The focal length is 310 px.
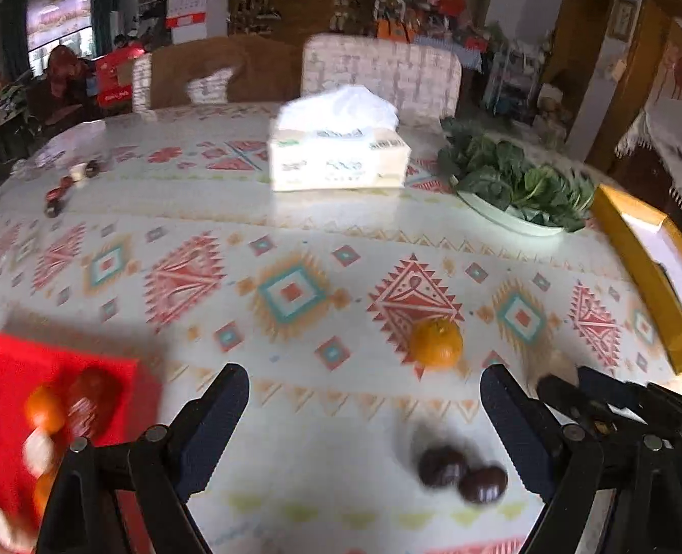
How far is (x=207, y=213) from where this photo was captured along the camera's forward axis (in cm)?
28.6

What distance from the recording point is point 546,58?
2361 millimetres

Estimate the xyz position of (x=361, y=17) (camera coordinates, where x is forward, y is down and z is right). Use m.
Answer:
(1.977, -2.214, 0.122)

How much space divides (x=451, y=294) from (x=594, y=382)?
0.137 m

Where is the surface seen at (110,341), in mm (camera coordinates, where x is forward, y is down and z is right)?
(185, 48, -175)

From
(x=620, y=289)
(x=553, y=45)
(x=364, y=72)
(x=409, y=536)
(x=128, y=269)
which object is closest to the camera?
(x=409, y=536)

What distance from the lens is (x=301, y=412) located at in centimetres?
17.0

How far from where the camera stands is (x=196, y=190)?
0.311m

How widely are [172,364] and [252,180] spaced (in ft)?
0.720

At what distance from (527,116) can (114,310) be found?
4.020 metres

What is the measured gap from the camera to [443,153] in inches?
13.60

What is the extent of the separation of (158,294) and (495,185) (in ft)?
1.087

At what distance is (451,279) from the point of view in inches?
9.74

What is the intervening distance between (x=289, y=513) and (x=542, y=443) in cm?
13.4

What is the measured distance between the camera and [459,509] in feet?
0.429

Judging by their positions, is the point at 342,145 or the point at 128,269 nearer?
the point at 128,269

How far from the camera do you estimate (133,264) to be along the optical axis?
23.6 centimetres

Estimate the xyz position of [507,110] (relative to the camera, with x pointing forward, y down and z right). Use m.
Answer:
(2.968, -2.025, 1.952)

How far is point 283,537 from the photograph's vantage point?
11.9 cm

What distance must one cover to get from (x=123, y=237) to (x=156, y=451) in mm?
274

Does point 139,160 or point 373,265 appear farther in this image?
point 139,160

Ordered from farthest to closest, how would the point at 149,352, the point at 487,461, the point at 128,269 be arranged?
the point at 128,269
the point at 149,352
the point at 487,461

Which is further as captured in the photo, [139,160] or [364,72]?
[364,72]
